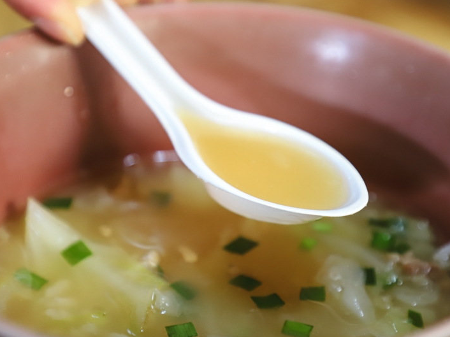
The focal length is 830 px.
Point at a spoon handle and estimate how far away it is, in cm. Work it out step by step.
Location: (137, 58)
Opposite edges: (87, 6), (189, 109)
Size in pixels = √((189 − 87)² + (109 − 6)²) = 145 px
Physical size ≈ 4.9 cm
Distance = focal length × physical size / size in pixels = 830 × 4.9 / 145 = 28.0 cm
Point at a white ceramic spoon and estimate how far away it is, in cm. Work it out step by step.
Location: (194, 102)
Opposite edges: (78, 14), (348, 214)
Size in pixels = √((348 − 78)² + (214 − 14)²) = 336 px
Physical size ≈ 11.2 cm
Distance = focal length × physical size / size in pixels = 830 × 11.2 / 336 = 27.7 cm
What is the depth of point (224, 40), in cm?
29.0
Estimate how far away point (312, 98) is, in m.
0.298
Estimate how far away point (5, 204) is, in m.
0.269
